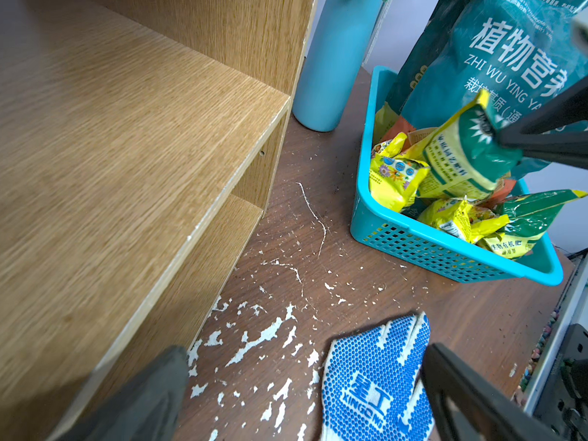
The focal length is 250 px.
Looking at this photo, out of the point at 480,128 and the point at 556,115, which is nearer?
the point at 556,115

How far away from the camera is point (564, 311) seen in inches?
15.58

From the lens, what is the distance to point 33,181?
11.5cm

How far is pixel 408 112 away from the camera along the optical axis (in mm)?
322

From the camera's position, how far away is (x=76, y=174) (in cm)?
12.2

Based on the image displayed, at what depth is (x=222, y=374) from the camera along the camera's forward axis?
240 mm

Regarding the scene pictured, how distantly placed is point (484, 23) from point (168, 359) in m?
0.377

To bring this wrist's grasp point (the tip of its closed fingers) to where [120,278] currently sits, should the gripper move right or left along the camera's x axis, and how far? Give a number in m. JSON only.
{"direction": "left", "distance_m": 0.073}

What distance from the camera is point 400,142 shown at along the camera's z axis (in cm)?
30.6

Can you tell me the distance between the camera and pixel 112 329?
94mm

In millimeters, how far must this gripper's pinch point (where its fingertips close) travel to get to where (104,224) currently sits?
100

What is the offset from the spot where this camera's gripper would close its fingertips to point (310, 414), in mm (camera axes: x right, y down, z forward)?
(13, 125, 144)

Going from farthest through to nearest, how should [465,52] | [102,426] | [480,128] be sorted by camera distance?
[465,52] → [480,128] → [102,426]

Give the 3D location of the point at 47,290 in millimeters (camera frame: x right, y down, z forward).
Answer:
(-92, 24, 95)

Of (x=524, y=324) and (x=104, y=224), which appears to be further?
(x=524, y=324)

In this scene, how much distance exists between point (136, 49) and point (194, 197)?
13.5 cm

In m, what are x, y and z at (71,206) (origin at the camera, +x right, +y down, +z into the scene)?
(-0.100, -0.006, 0.114)

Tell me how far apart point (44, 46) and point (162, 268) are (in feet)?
0.555

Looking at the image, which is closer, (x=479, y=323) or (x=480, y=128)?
(x=480, y=128)

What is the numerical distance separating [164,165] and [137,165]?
0.013m

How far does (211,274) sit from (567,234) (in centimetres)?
74.7

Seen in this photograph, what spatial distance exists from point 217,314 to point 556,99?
34.9 cm

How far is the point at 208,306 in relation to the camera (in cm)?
24.9

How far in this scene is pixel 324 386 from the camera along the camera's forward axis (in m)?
0.245

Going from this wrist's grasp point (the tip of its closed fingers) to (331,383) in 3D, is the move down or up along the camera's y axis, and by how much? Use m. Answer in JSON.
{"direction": "down", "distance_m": 0.102}

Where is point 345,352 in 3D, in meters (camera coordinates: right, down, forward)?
(0.056, 0.133, 0.267)

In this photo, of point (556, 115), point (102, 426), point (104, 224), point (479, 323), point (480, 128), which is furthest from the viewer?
point (479, 323)
